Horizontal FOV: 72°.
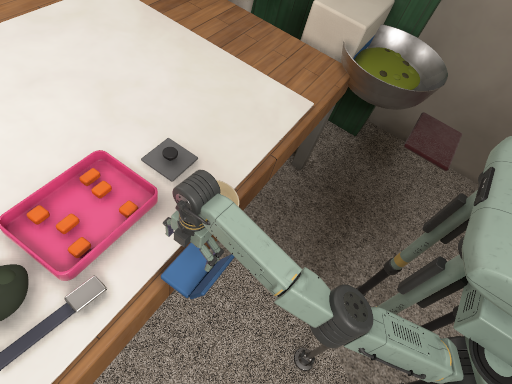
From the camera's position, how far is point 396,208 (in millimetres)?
2284

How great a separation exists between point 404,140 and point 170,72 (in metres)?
1.91

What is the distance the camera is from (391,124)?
8.726 ft

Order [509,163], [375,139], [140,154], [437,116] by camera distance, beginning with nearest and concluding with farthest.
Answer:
1. [509,163]
2. [140,154]
3. [437,116]
4. [375,139]

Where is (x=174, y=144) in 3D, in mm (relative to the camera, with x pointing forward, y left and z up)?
(1252, 289, 168)

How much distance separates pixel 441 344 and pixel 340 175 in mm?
1693

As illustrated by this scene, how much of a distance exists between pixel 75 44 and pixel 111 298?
1109 millimetres

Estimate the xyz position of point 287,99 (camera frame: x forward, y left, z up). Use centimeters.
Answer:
(154.0, -13.8, 40.4)

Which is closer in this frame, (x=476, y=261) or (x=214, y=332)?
(x=476, y=261)

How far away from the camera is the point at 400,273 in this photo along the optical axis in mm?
2009

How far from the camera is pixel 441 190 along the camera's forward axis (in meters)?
2.46

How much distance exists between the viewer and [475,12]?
76.94 inches

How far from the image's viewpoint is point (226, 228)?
631mm

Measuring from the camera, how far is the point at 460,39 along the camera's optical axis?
2.07 m

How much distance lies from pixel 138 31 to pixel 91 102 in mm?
506

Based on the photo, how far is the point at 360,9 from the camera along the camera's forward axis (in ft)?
5.76

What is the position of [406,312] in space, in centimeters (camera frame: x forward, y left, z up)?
(187.7, -80.1, -64.1)

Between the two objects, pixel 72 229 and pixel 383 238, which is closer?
pixel 72 229

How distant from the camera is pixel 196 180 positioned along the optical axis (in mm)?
654

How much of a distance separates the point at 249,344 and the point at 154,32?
150.2 centimetres

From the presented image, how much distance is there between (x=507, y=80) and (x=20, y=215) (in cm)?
250.3

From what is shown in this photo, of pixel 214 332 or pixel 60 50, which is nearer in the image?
pixel 60 50

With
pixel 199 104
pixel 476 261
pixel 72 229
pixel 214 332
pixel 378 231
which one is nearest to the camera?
pixel 476 261
